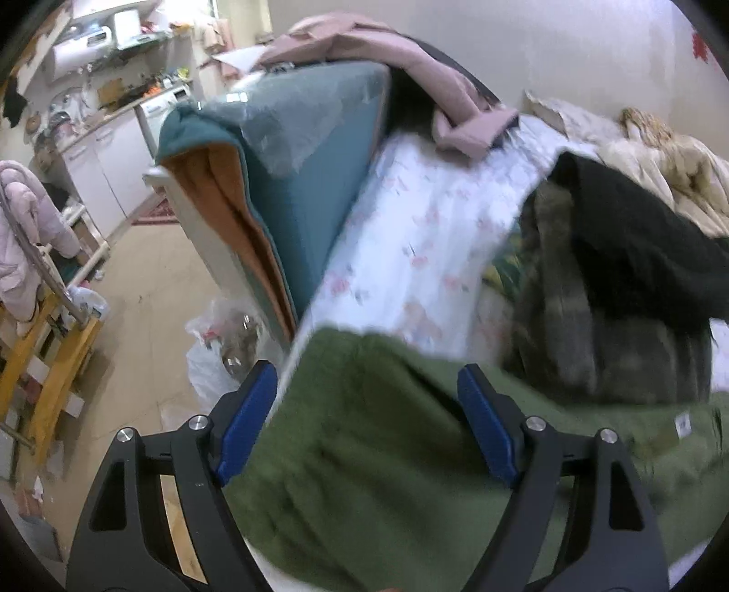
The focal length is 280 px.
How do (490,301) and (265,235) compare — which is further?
(490,301)

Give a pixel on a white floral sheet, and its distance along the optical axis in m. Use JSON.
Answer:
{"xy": [424, 237], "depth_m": 0.299}

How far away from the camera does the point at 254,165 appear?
0.14 meters

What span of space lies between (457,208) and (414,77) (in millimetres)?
323

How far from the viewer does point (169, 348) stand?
736 millimetres

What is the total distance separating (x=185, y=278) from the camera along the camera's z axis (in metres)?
0.94

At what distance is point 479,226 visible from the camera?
31.5 centimetres

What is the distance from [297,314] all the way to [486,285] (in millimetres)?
176

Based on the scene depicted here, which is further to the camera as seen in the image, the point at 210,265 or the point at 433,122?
the point at 210,265

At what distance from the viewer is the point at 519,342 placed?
18.3 centimetres

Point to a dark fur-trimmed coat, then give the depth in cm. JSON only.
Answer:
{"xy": [606, 283], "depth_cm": 15.1}

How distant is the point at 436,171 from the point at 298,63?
1.231 feet

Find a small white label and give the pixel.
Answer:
(682, 424)

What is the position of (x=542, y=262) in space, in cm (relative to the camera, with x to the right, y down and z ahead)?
(13.1, -2.4, 17.9)

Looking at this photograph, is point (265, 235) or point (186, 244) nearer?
point (265, 235)

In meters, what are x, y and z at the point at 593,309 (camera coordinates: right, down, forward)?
(0.169, 0.011, 0.159)

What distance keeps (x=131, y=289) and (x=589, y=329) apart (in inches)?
56.97

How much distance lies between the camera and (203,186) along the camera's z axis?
0.14 m

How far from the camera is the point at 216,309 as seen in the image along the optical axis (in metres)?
0.60

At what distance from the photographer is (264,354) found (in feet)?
1.71
